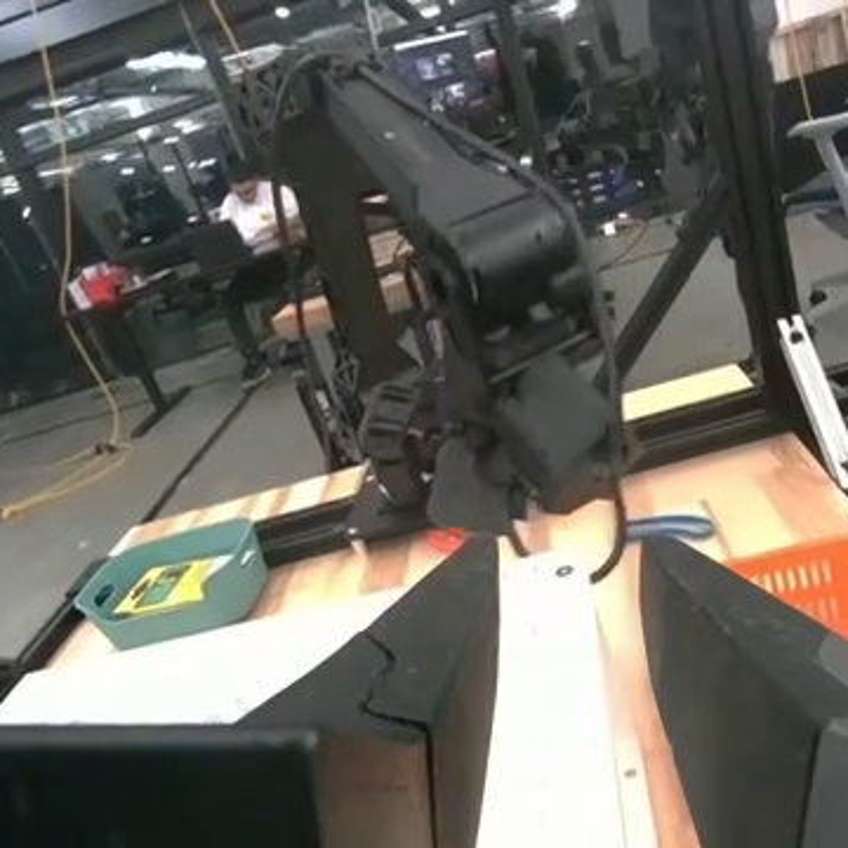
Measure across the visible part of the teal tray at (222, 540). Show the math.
Actual span ~ 16.3 cm
Edge pixels: (82, 613), (263, 561)
Span in the image = sqrt((263 - 82)**2 + (613 - 561)**2) = 188 px
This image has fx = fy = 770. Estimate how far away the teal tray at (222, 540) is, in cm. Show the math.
Depth = focal length * actual span / span in the image = 770 * 16.3 / 188 = 66.8 cm
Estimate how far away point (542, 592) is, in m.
0.35
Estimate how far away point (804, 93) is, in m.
3.39
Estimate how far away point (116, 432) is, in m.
4.30
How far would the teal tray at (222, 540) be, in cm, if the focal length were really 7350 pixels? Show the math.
Depth = focal length * actual span / span in the image = 7350 * 16.3 / 188 = 637.3 cm
